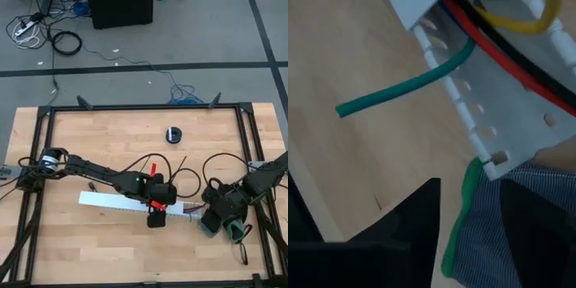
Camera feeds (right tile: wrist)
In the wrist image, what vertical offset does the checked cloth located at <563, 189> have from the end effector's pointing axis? Just 0.6cm down.
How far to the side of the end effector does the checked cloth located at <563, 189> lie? Estimate: 4.5cm to the right.
